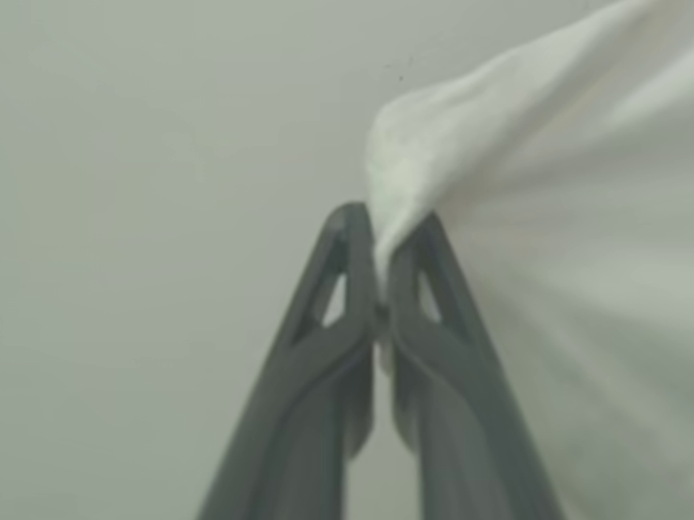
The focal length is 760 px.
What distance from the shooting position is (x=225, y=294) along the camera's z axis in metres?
0.565

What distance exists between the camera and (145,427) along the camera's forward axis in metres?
0.619

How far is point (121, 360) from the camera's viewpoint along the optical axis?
601mm

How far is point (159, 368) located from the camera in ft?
1.962

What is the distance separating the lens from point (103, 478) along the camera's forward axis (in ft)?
2.092

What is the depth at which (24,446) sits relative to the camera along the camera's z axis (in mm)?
638
